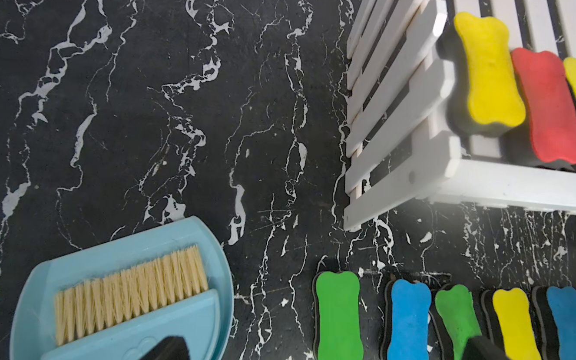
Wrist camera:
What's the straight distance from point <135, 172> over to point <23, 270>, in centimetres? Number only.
10.3

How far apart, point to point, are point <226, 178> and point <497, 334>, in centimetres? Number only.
28.8

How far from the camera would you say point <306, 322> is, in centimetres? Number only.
25.3

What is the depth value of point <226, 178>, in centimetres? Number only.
28.5

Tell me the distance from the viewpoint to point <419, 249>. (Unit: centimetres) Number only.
27.6

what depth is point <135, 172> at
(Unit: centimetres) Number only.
28.2

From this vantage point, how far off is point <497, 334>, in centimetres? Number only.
24.5

